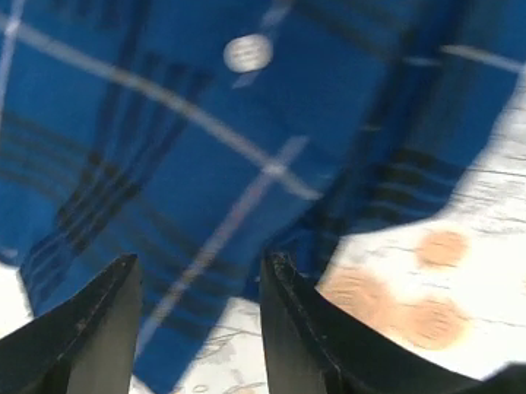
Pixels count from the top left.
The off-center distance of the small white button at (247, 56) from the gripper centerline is 1.6 cm to the right.
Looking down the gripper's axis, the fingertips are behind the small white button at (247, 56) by 8.6 cm.
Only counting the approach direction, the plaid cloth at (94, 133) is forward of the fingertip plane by 9.0 cm.
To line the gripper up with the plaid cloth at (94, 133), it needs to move 4.4 cm to the left.
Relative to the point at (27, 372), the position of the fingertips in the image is higher.
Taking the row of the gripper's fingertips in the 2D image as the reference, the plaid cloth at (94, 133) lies above it.
